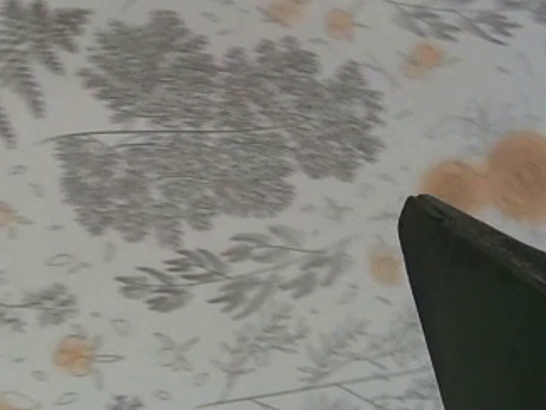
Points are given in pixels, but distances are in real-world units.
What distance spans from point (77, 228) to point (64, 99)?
0.188ft

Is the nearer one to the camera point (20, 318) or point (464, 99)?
point (20, 318)

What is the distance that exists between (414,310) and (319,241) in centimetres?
5.6

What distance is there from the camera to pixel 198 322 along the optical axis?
0.971 ft

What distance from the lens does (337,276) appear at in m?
0.314

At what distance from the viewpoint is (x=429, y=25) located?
33.1 cm

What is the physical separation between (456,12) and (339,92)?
7.8 centimetres

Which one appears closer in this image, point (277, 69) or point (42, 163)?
point (42, 163)

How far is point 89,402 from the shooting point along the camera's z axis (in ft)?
0.926

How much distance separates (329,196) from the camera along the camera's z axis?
1.030 ft

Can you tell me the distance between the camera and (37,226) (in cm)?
27.7

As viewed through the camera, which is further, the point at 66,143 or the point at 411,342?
the point at 411,342

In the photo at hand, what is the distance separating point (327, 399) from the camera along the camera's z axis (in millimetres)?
311

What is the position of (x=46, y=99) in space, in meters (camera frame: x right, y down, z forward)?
(-0.100, -0.046, 0.279)

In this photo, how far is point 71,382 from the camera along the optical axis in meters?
0.280

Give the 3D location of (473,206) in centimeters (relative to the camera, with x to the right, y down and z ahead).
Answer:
(9.6, 0.0, 33.4)

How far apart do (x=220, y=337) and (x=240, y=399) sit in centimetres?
2.8

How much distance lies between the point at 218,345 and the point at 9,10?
0.576 feet

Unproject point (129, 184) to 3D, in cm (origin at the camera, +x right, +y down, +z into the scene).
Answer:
(-6.4, -0.9, 28.9)

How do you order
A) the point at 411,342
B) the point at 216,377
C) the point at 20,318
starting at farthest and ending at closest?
the point at 411,342 → the point at 216,377 → the point at 20,318

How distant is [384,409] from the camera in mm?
319

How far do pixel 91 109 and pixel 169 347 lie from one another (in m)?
0.110

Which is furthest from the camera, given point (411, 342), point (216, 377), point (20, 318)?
point (411, 342)
